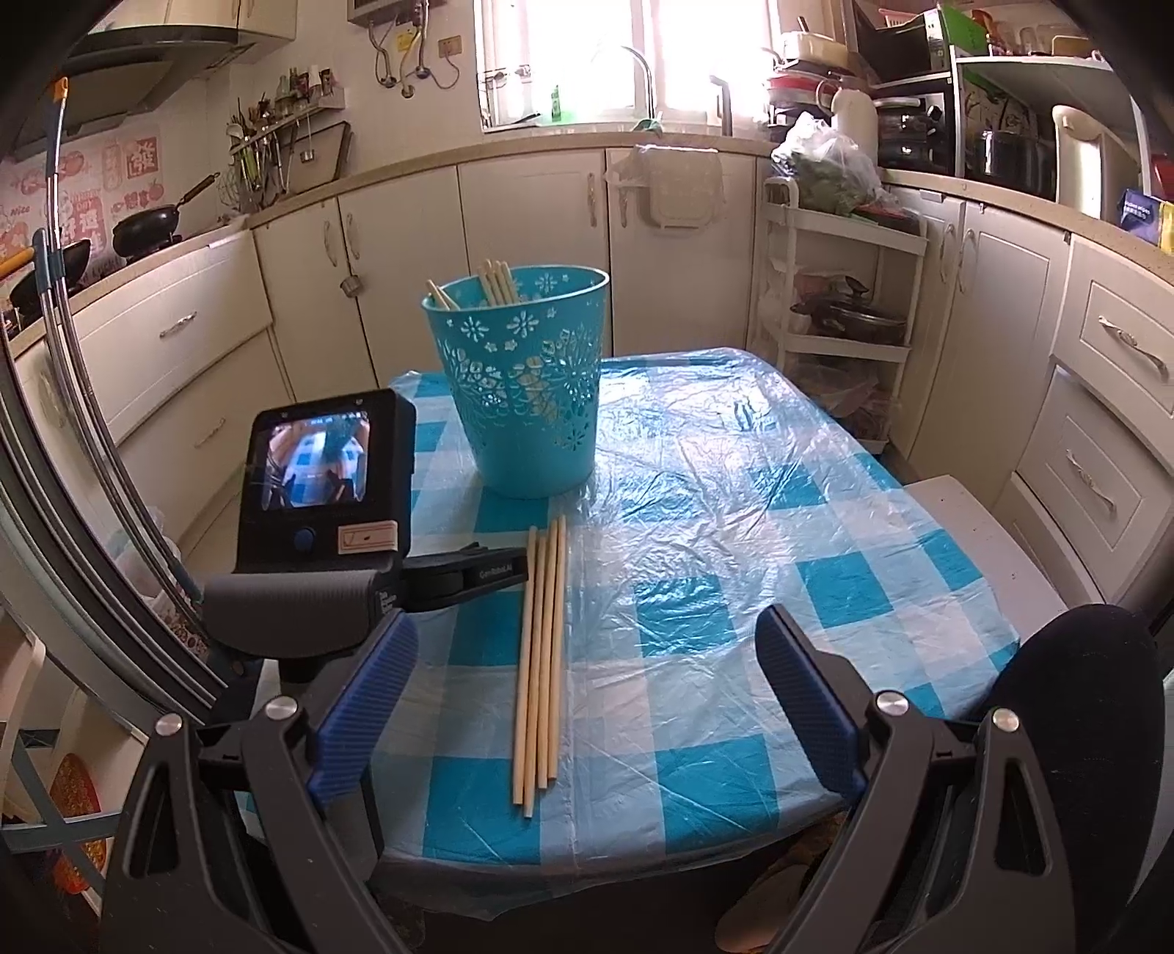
<question>The white rack at (844, 346): which way does the teal perforated basket at (525, 382) have to move to get there, right or left?</question>
<answer>right</answer>
<question>If the camera stays put, does the small screen need to go right or left to end up horizontally centred?</question>
<answer>right</answer>
<question>From what you can see, is the teal perforated basket at (525, 382) narrow enough to fit between fingers opened to 0.052 m? (Y/N)</question>
<answer>N</answer>
